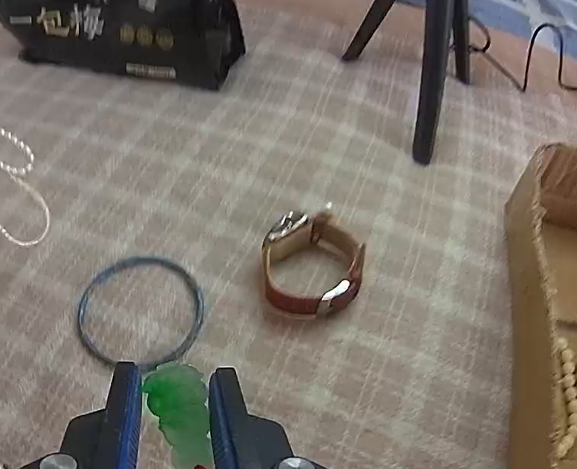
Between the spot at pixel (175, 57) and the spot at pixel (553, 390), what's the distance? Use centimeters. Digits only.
34.0
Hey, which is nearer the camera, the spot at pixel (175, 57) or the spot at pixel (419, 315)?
spot at pixel (419, 315)
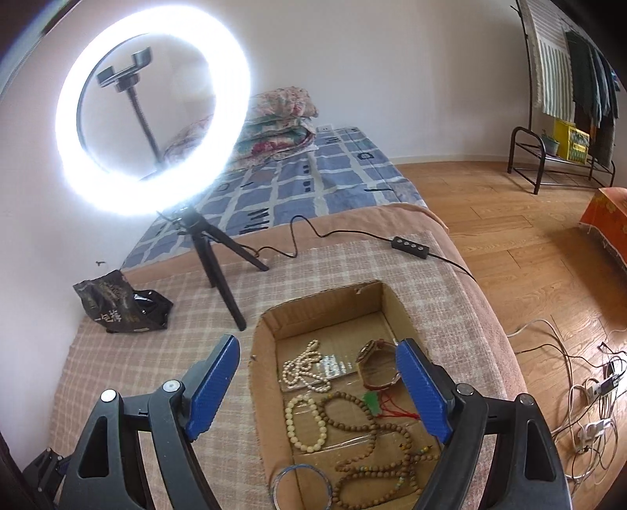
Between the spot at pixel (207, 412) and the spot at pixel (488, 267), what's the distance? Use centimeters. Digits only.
94.8
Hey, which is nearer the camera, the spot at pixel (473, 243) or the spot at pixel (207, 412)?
spot at pixel (207, 412)
